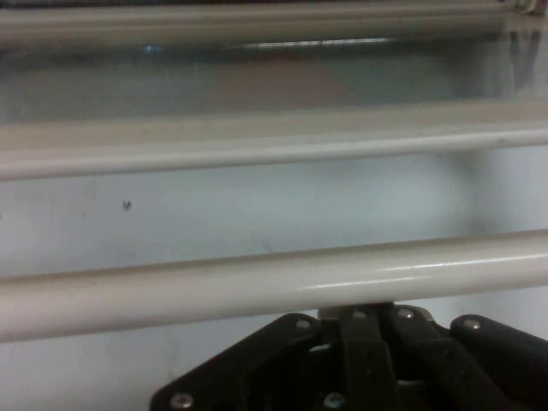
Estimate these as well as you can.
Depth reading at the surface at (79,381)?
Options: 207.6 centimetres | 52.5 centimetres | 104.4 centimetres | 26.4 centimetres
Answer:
26.4 centimetres
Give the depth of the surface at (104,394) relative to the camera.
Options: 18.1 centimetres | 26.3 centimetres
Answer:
26.3 centimetres
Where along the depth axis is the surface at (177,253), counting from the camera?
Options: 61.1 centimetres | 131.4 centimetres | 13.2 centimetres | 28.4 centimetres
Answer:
28.4 centimetres
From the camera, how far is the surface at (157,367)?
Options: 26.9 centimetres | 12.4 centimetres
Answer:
26.9 centimetres
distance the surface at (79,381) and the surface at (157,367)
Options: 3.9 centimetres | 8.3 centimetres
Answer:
3.9 centimetres
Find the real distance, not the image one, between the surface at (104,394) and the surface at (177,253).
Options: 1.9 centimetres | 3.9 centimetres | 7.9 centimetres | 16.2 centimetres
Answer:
7.9 centimetres
